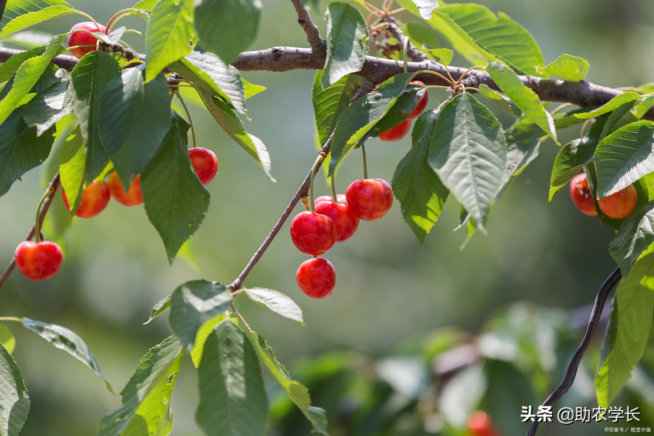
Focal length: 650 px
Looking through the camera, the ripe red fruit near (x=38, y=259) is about 30.2 cm away.
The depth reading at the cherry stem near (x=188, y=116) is 25.3 cm.
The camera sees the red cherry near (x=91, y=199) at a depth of 30.2 cm.
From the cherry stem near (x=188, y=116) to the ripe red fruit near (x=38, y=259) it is 11.1 cm.
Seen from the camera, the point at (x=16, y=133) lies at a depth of 24.2 cm.
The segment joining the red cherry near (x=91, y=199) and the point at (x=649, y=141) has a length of 24.0 cm.
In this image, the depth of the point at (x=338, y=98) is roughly 28.5 cm.
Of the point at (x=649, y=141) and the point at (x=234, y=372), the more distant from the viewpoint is the point at (x=649, y=141).
